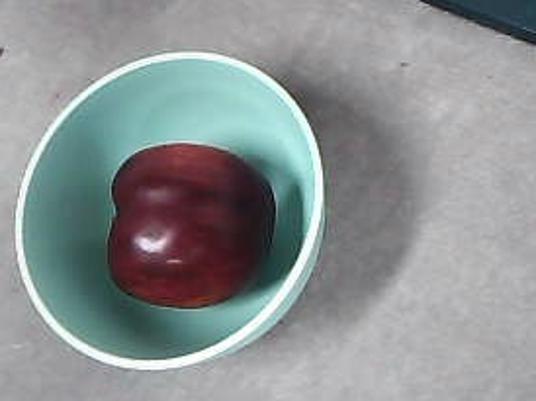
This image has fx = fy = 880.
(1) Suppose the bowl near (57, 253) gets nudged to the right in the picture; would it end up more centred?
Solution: yes
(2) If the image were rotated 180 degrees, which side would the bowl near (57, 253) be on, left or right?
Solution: right
